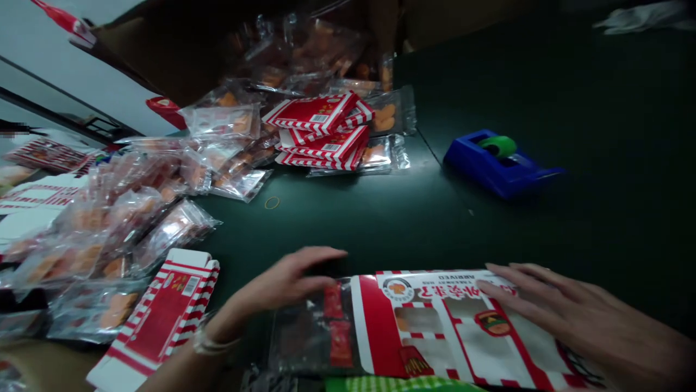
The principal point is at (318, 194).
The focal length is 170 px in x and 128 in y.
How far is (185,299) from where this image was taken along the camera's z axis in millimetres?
336

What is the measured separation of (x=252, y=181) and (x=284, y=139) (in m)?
0.181

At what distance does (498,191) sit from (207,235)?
24.95 inches

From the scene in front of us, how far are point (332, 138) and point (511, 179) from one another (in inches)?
13.03

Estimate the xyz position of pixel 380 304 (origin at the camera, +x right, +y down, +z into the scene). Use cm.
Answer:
(8.1, 19.2, 22.5)

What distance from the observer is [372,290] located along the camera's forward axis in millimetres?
240

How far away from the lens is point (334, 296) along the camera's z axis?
25.4 cm

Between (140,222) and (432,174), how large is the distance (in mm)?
763

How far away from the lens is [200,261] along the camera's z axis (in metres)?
0.377

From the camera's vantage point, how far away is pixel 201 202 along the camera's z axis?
21.82 inches

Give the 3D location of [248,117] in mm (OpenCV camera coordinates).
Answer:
(-201, -288, 484)

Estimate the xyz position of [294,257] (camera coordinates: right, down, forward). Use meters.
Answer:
(-0.035, 0.120, 0.244)

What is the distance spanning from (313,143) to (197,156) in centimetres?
40.9

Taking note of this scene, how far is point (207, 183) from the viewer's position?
52.3 centimetres

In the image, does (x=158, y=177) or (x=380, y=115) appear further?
(x=158, y=177)

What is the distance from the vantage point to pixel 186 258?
1.290ft

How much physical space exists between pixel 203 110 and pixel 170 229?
1.553 feet

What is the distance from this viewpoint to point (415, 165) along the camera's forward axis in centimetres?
37.6

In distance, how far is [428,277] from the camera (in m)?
0.234
